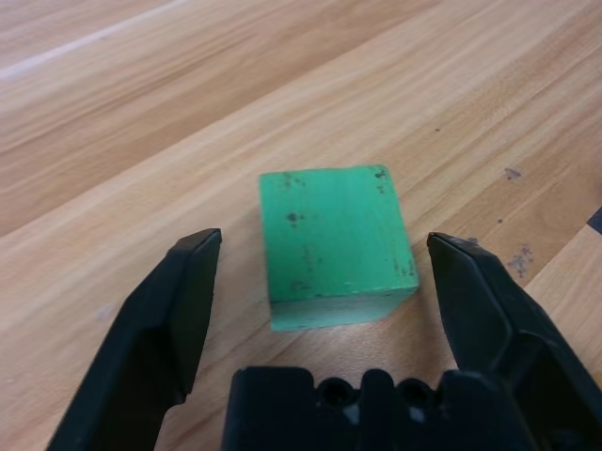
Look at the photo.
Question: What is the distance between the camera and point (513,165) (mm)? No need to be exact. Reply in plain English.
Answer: It's roughly 167 mm from the lens.

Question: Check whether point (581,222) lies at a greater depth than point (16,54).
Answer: No.

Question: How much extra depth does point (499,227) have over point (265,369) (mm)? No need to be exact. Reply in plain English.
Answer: It's 88 mm farther away.

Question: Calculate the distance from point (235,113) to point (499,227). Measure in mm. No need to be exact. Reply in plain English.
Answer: About 127 mm apart.

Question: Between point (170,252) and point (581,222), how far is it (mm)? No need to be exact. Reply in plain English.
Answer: The distance is about 165 mm.

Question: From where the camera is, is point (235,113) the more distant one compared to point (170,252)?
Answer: Yes.

